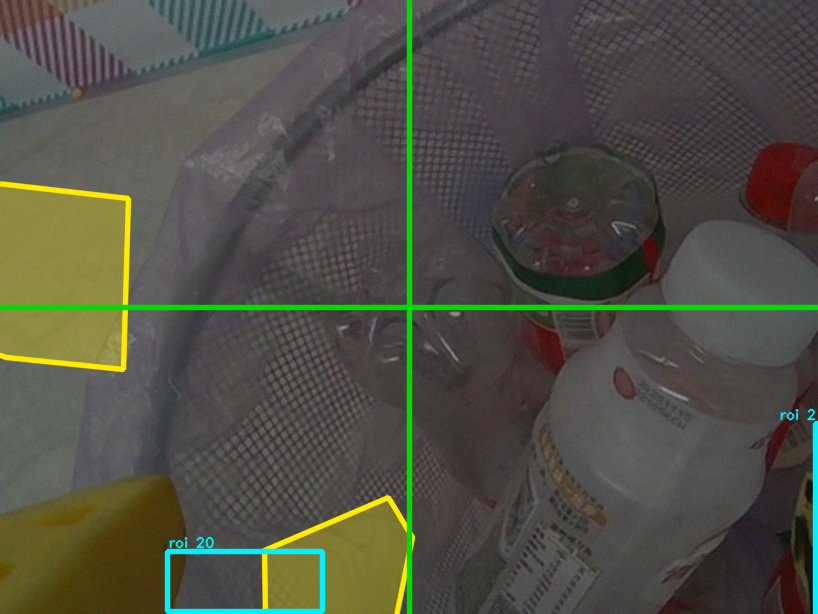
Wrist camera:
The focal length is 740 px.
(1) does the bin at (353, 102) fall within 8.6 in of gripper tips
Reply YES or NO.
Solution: YES
